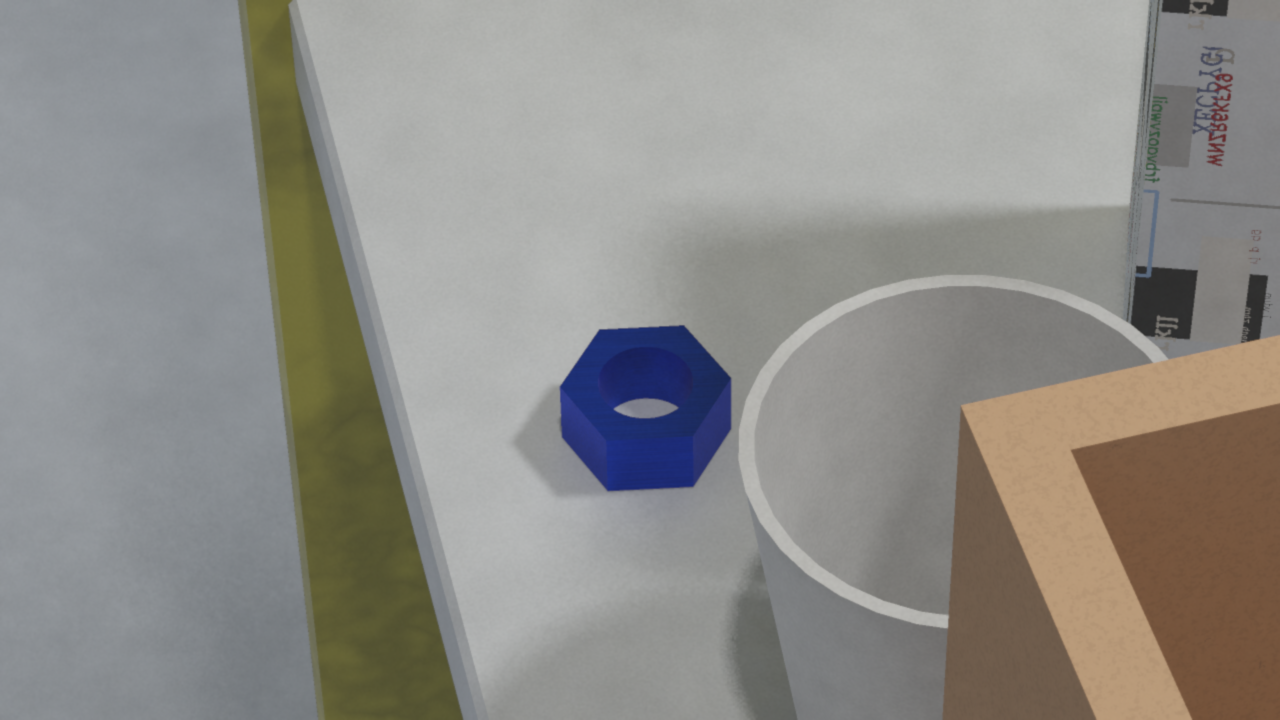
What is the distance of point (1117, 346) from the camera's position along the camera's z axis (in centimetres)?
87.7

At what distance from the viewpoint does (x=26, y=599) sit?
200.5 centimetres

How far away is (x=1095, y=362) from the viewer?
883 mm

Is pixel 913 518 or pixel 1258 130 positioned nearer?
pixel 1258 130

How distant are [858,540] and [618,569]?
0.202 ft

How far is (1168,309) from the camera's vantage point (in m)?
0.91

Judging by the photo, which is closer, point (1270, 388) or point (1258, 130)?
point (1270, 388)

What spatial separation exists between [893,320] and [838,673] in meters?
0.07

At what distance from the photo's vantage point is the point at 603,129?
104.1 cm

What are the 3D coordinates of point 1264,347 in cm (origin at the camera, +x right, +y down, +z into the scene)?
(9.7, -0.2, 69.7)

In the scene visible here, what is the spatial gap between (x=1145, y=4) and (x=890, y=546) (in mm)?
200

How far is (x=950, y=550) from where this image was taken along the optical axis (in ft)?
3.04

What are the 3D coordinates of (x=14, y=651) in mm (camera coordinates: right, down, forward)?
(-276, 129, 1985)

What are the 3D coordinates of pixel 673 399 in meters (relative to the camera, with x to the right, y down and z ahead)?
(0.007, 0.009, 0.982)

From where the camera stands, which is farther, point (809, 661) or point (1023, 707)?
point (809, 661)

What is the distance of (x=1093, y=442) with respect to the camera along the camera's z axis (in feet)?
2.25

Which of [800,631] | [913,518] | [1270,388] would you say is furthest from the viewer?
[913,518]

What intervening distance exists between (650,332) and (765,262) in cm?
4.8

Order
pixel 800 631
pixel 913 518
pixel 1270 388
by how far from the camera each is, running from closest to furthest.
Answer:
pixel 1270 388 < pixel 800 631 < pixel 913 518

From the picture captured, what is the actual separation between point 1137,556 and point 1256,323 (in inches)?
8.08

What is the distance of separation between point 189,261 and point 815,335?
1290 mm

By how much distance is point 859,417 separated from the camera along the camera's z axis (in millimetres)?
897

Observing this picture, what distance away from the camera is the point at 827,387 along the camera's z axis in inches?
34.90
